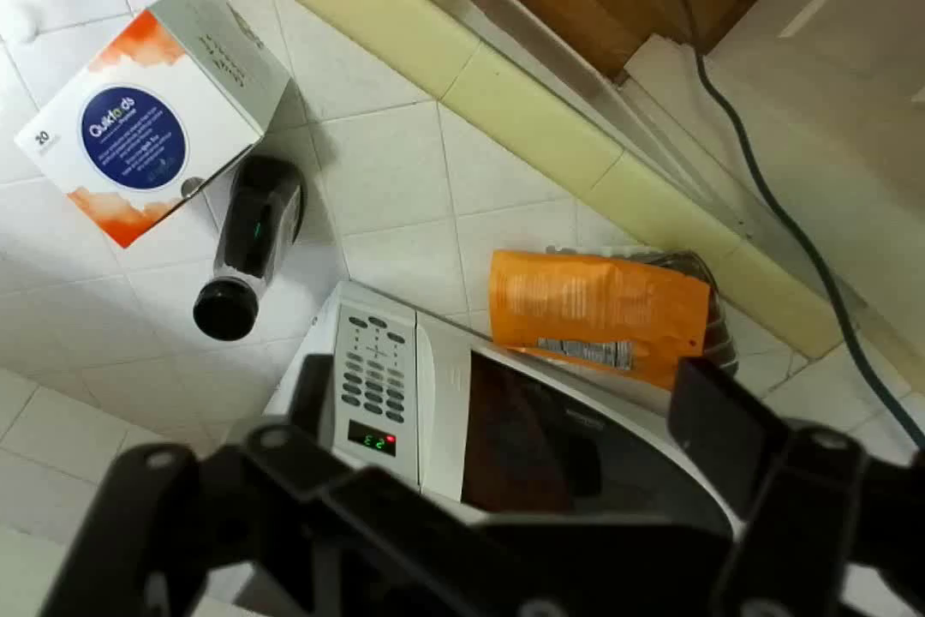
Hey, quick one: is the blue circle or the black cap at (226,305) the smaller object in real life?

The black cap

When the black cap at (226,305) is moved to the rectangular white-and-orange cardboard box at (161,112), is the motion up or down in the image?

Up

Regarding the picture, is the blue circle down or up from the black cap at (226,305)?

Up

